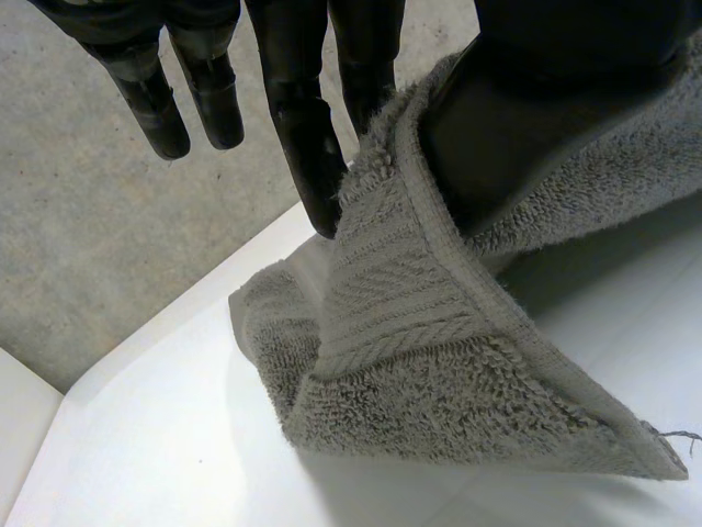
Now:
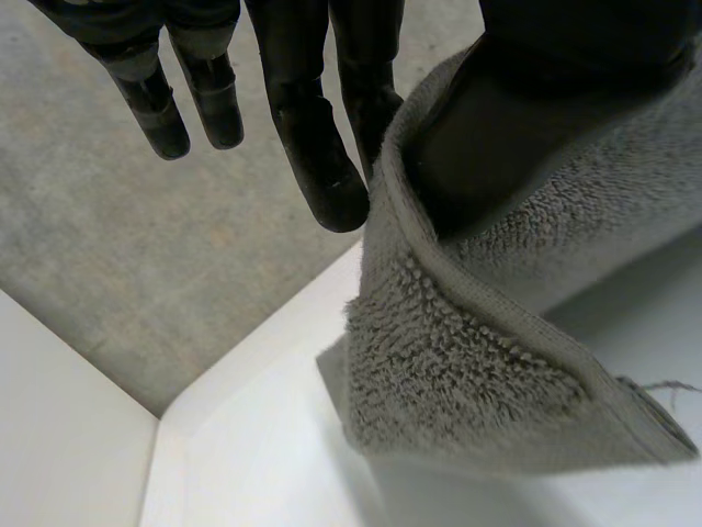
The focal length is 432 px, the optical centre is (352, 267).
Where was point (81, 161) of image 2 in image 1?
out of view
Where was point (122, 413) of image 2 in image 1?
[14, 386]
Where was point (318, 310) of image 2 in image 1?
[243, 273]
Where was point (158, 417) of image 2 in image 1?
[63, 393]
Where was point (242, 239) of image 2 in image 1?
[163, 197]
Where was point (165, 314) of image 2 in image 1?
[72, 278]
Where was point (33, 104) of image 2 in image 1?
out of view
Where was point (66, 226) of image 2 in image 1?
out of view
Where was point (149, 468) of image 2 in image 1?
[40, 446]
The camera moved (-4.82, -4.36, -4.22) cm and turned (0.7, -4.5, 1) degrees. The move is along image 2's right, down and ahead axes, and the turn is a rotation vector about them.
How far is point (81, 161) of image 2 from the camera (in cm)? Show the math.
In image 1: out of view, so can't triangulate
Depth ≈ 56.5 cm
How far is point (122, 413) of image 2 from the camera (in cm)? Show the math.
In image 1: (14, 386)
Lens distortion: small
Corrected for the turn = (14, 386) rotated by (-0.7, 4.5, -1) degrees = (67, 390)
Disparity in x = 67 − 122 = -55 px
Pixels from centre = 67 − 352 = -285 px
Depth = (focal length × move right − pixels from centre × move ahead) ÷ disparity = (432 × (-4.82) − (-285) × (-4.22)) ÷ (-55) = (-2082.24 − 1202.7) ÷ (-55) = -3284.94 ÷ (-55) = 59.7 cm
